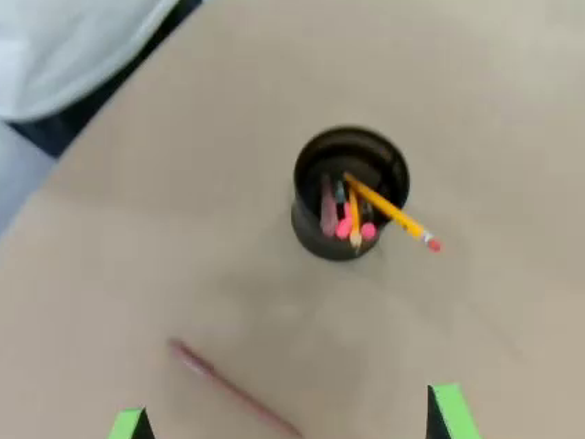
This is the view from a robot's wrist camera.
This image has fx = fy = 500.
For the spot at pixel <553, 113> and the spot at pixel <226, 347>, whose distance to the camera is larger? Answer: Between the spot at pixel <226, 347> and the spot at pixel <553, 113>, the one that lies farther from the camera is the spot at pixel <553, 113>.
For the spot at pixel <449, 13> and the spot at pixel <569, 338>, whose distance to the camera is larger? Answer: Between the spot at pixel <569, 338> and the spot at pixel <449, 13>, the one that lies farther from the camera is the spot at pixel <449, 13>.
Quick one: depth of the spot at pixel <478, 232>? Answer: The photo places the spot at pixel <478, 232> at a depth of 0.446 m.
At what distance from the camera does the spot at pixel <260, 191> appear? Answer: From the lens, the spot at pixel <260, 191> is about 0.452 m away.
How far into the scene is the spot at pixel <562, 156>, counting from the camera? Answer: The spot at pixel <562, 156> sits 0.470 m from the camera.
How much distance lies between the spot at pixel <569, 338> and the spot at pixel <562, 156>, point to point? Answer: The estimated distance from the spot at pixel <562, 156> to the spot at pixel <569, 338> is 0.187 m.
